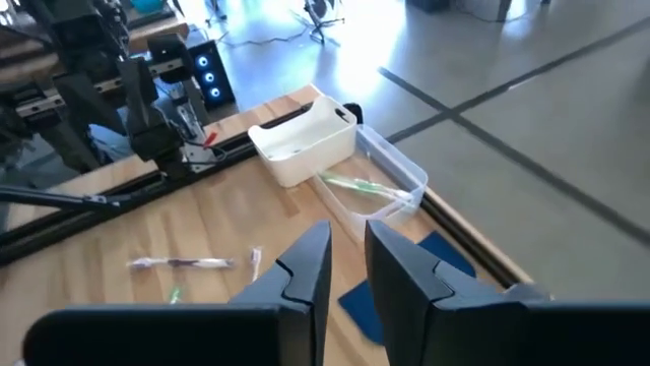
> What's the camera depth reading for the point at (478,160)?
~1.78 m
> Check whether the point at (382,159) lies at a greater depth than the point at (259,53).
no
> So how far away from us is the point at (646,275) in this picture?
~1.27 m
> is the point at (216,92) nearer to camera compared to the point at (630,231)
no
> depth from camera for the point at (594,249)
~1.36 m
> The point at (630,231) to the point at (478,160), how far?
~0.69 m
